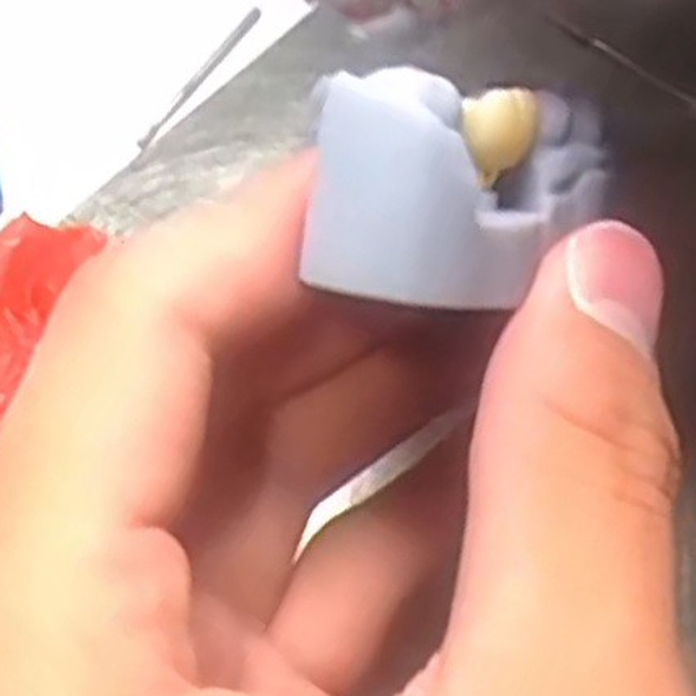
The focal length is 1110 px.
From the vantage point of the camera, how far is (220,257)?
0.12 m

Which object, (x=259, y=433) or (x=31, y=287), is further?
(x=31, y=287)

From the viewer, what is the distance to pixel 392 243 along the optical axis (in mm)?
120

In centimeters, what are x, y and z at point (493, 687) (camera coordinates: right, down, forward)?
(1.2, 2.9, 9.8)

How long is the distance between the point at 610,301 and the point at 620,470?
0.03 meters

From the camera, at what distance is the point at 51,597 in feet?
0.30

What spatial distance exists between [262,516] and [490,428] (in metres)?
0.04

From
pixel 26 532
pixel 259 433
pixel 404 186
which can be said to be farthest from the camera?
pixel 259 433

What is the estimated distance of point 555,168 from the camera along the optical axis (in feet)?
0.44

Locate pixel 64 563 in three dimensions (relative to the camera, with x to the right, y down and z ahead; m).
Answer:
(-0.024, 0.018, 0.094)

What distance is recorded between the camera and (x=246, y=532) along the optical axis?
5.55 inches

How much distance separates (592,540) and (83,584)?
4.7 centimetres

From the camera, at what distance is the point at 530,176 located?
0.13m

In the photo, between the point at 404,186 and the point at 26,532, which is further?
the point at 404,186

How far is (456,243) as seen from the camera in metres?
0.12

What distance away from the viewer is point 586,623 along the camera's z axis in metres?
0.10

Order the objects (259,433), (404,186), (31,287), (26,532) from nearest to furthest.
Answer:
(26,532) < (404,186) < (259,433) < (31,287)

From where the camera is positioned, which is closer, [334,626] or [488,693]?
[488,693]

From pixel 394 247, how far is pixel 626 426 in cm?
3.0

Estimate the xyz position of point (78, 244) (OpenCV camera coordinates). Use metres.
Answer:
(-0.052, -0.020, 0.212)

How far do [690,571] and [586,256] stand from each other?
88mm

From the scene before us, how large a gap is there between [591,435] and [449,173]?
31 millimetres

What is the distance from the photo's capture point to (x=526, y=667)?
0.10 meters
